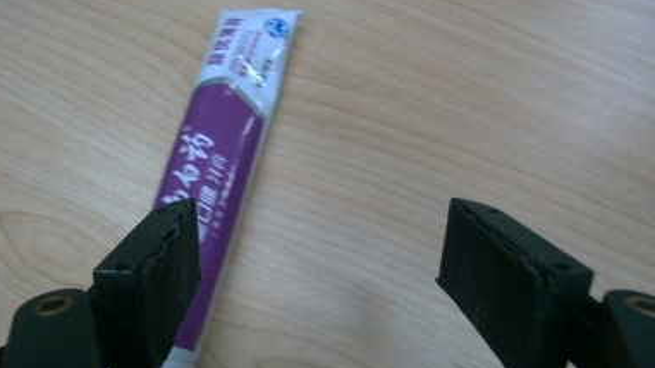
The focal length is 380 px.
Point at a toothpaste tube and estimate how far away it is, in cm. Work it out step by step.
Position in the image: (214, 159)
Edges: (158, 192), (237, 216)
Size in the image = sqrt((237 - 158)^2 + (216 - 192)^2) = 83 px
Physical size ≈ 3.1 cm
Depth = focal length * physical size / size in the image = 380 * 3.1 / 83 = 14.2 cm
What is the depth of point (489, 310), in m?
0.08
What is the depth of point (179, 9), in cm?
21.2
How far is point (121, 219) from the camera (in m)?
0.16
